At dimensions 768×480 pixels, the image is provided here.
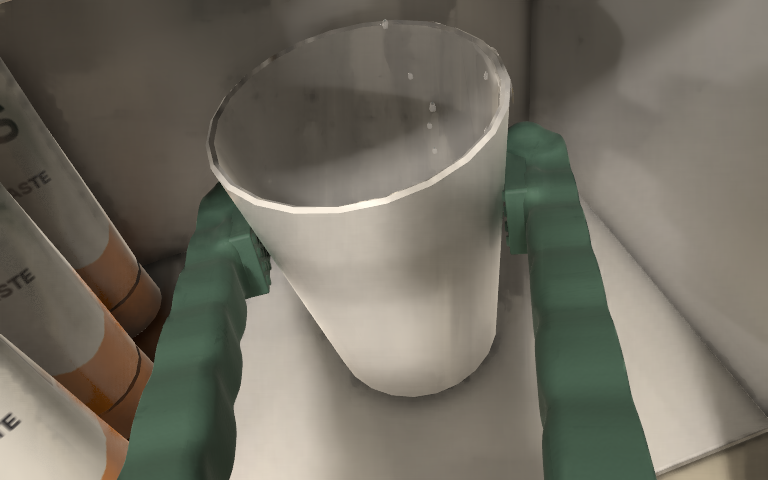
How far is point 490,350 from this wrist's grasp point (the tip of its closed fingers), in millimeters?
72

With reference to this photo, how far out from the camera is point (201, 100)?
212mm

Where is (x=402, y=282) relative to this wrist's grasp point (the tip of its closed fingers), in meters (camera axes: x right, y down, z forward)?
(0.005, 0.026, -0.043)

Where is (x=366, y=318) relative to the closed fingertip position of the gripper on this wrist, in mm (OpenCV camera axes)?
(-4, 36, -30)

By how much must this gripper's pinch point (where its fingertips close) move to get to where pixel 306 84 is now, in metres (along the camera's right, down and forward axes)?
(-0.022, -0.028, -0.012)

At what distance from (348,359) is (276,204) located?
78mm

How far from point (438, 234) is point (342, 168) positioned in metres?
0.071

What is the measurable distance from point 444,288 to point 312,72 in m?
0.072

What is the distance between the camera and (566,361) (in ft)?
0.268

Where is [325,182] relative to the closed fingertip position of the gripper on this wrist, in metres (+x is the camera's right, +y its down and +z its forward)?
(-0.018, -0.003, 0.009)

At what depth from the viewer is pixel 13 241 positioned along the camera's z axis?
14.4cm

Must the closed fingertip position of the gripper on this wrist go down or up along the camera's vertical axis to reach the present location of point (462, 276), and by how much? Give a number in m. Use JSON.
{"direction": "down", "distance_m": 0.025}

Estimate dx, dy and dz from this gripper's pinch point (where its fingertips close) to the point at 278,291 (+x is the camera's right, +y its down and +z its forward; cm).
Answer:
(-4.3, 3.7, 6.2)

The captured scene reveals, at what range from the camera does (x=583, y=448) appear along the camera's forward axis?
6.8cm

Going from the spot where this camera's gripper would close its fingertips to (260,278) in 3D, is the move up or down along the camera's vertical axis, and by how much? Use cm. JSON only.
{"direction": "down", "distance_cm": 2.6}

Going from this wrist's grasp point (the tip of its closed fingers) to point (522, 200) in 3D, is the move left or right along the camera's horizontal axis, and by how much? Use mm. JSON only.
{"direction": "right", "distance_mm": 33}

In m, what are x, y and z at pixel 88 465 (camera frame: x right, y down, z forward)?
(-0.074, 0.056, 0.141)

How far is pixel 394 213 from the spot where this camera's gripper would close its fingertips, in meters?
0.063

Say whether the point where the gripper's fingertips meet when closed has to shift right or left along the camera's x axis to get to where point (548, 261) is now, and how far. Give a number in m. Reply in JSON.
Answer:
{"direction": "right", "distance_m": 0.031}

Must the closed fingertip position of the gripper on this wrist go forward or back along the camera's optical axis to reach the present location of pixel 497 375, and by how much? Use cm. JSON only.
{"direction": "forward", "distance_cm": 2.0}
